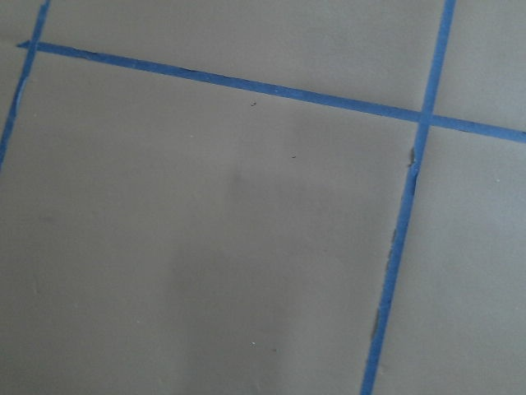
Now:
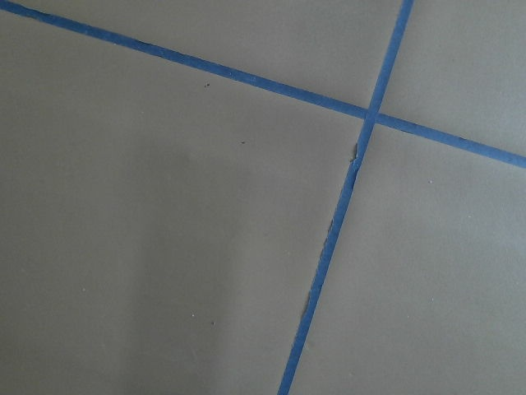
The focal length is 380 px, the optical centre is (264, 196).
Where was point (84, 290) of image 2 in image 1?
[141, 321]
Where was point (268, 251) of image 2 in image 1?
[329, 268]
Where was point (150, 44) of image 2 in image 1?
[196, 71]
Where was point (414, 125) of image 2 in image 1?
[472, 124]
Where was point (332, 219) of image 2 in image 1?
[395, 229]
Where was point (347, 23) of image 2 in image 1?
[389, 30]
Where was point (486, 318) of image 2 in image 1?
out of view
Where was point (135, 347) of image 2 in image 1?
[196, 381]
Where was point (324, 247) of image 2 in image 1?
[389, 259]
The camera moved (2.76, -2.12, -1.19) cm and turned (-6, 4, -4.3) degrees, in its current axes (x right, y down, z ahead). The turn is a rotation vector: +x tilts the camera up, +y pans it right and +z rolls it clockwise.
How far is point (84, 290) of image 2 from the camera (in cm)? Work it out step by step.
In image 1: (141, 321)
Lens distortion: small
Without the rotation = (141, 321) rotated by (6, -4, 4.3) degrees = (107, 270)
Parallax in x = 107 - 84 = 23 px
Pixels from centre = 107 - 264 = -157 px
Depth = (focal length * move right - pixels from centre * move ahead) / parallax = (380 * 2.76 - (-157) * (-1.19)) / 23 = (1048.8 - 186.83) / 23 = 861.97 / 23 = 37.5 cm
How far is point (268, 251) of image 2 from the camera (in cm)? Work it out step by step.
In image 1: (329, 268)
Lens distortion: small
Without the rotation = (329, 268) rotated by (6, -4, 4.3) degrees = (297, 231)
Parallax in x = 297 - 268 = 29 px
Pixels from centre = 297 - 264 = 33 px
Depth = (focal length * move right - pixels from centre * move ahead) / parallax = (380 * 2.76 - 33 * (-1.19)) / 29 = (1048.8 - (-39.27)) / 29 = 1088.07 / 29 = 37.5 cm
